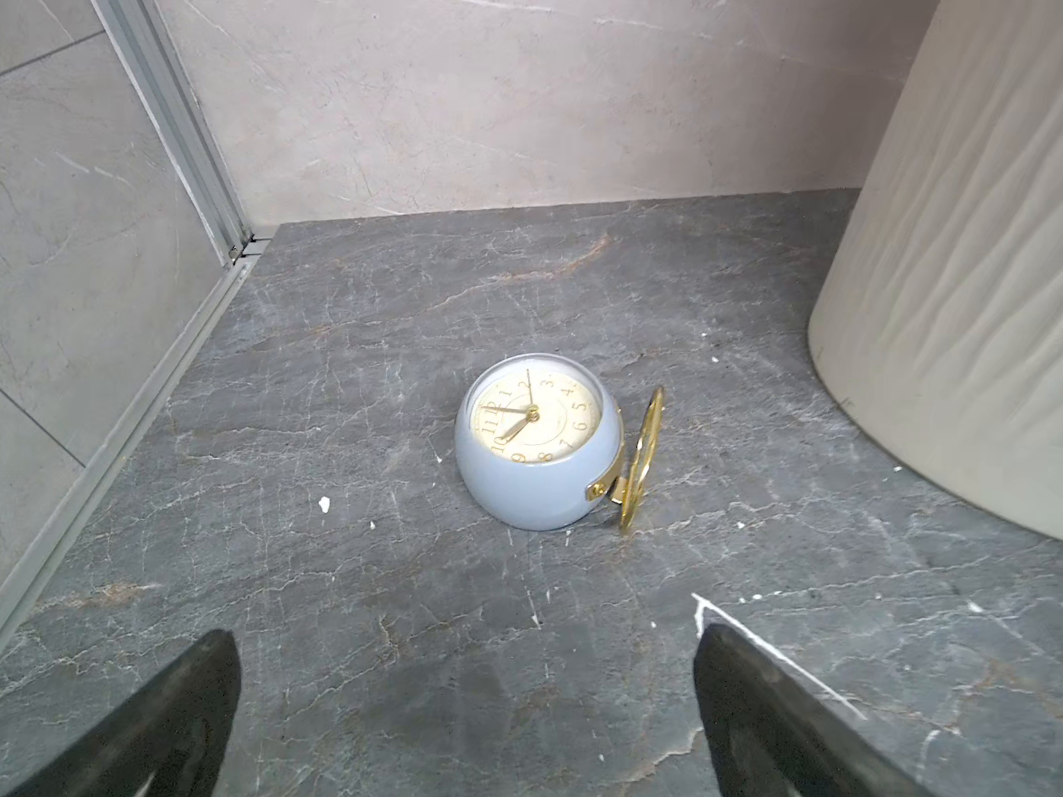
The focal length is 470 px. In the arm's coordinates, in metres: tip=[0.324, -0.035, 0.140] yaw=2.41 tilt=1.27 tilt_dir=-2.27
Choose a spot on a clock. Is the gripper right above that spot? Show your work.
Clock: at (540, 441)
Going straight down, the gripper lands at: (500, 786)
Offset right in the picture ~ 0.031 m
Offset up in the picture ~ 0.120 m
Picture right, in the arm's axes = (cos(yaw), sin(yaw)) = (cos(2.41), sin(2.41)) = (-0.744, 0.668)
Picture up, in the arm's axes = (-sin(yaw), cos(yaw)) = (-0.668, -0.744)
Move = offset right * picture right + offset up * picture up = 0.031 * (-0.744, 0.668) + 0.120 * (-0.668, -0.744) = (-0.103, -0.069) m
Goal = tip + move = (0.324, -0.035) + (-0.103, -0.069) = (0.221, -0.104) m
Distance to move = sqrt((-0.103)**2 + (-0.069)**2) = 0.124 m
Lined up (within 0.02 m)? 0.124 >= 0.02, so no
